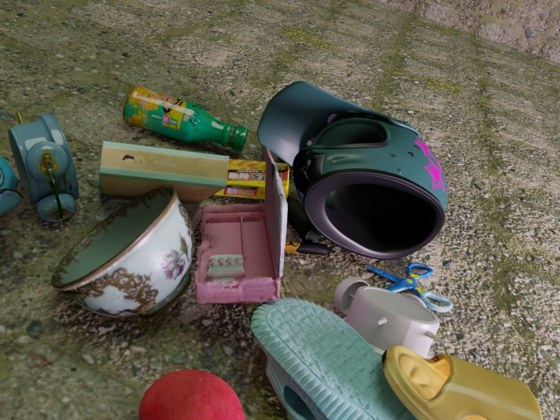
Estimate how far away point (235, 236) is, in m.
0.584
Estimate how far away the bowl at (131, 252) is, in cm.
58.0
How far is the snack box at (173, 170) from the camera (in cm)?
68.4
